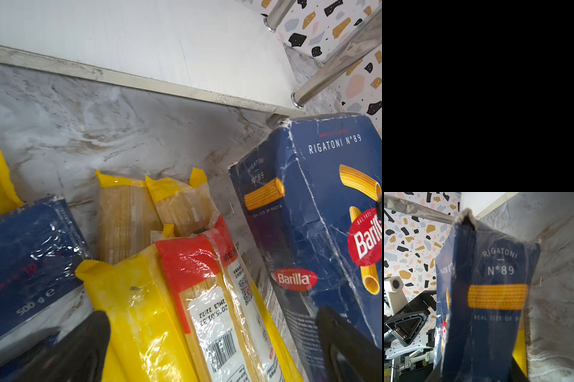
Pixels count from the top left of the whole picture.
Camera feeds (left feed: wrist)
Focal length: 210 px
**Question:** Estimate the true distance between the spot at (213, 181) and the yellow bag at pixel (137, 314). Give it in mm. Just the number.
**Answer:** 189

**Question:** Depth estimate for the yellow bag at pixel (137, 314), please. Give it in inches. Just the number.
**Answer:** 6.9

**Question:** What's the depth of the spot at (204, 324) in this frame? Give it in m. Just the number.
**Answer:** 0.181

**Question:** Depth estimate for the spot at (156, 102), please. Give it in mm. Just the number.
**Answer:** 318

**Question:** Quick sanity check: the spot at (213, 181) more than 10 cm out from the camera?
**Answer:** Yes

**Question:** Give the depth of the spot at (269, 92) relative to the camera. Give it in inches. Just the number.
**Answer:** 13.1

